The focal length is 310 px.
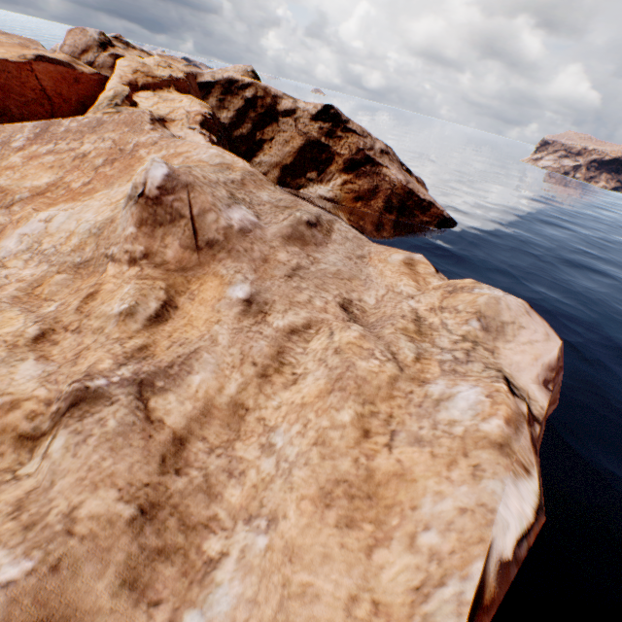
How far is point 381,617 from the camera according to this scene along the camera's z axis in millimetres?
4582

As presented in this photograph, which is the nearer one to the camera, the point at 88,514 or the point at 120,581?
the point at 120,581

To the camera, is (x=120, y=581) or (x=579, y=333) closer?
(x=120, y=581)

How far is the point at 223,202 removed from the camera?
10.9 m

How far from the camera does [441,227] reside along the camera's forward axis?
130 ft

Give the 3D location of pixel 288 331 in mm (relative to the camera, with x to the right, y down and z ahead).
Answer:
(-663, 607, 9031)

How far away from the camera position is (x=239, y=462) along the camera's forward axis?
21.7ft

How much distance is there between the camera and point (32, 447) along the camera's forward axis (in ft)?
21.3

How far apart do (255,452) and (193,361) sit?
2851 mm

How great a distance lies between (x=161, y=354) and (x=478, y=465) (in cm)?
757

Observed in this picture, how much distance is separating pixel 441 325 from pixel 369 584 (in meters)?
6.53

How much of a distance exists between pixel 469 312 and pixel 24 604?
35.1 feet

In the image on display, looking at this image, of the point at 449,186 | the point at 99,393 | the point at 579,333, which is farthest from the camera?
the point at 449,186

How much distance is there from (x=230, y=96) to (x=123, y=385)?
136 feet

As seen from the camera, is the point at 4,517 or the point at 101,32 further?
the point at 101,32

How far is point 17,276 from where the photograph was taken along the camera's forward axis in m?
10.7

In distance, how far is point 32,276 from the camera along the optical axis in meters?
10.7

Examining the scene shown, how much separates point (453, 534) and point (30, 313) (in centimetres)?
1214

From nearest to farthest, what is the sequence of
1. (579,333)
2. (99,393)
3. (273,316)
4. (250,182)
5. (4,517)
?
(4,517) → (99,393) → (273,316) → (250,182) → (579,333)

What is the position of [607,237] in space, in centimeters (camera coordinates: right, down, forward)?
(5337, -1319, 5591)

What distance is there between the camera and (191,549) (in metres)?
5.41

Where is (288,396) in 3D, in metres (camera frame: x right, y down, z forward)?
(-0.56, 2.10, 7.66)

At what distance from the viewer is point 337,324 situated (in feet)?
29.5
